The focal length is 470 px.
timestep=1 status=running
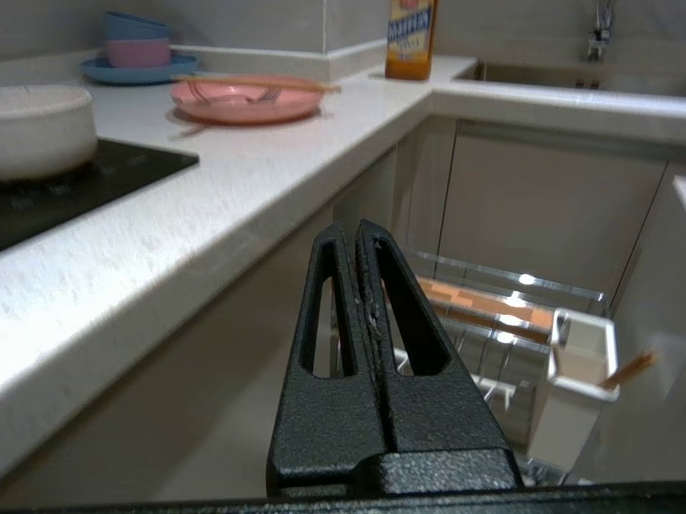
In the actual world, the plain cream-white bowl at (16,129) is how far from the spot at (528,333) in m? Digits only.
0.646
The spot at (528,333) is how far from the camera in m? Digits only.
0.676
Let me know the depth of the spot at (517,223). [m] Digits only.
0.840
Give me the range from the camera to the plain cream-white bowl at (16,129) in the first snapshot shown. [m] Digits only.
0.324
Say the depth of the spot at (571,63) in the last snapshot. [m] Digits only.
1.180
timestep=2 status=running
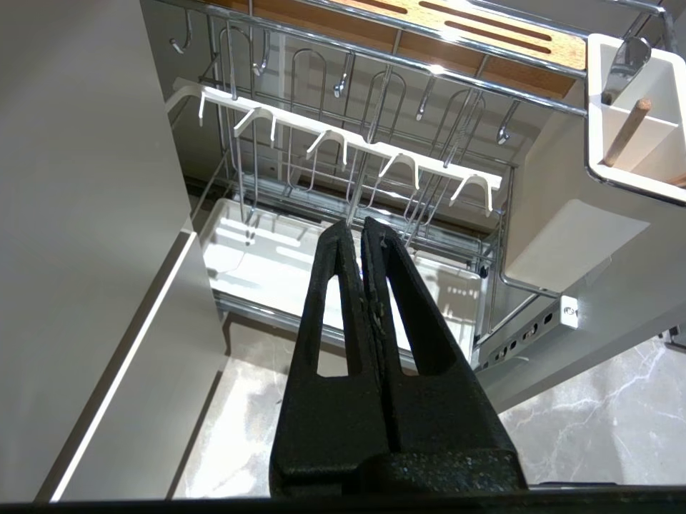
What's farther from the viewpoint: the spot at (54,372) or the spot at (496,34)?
spot at (496,34)
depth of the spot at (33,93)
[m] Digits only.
0.188
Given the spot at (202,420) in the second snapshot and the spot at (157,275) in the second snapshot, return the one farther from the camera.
spot at (202,420) in the second snapshot
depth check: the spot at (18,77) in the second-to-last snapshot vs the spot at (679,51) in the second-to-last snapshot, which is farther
spot at (679,51) in the second-to-last snapshot
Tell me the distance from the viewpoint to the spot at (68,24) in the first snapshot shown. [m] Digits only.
0.792
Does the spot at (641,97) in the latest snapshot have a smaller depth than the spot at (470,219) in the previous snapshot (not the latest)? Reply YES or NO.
YES
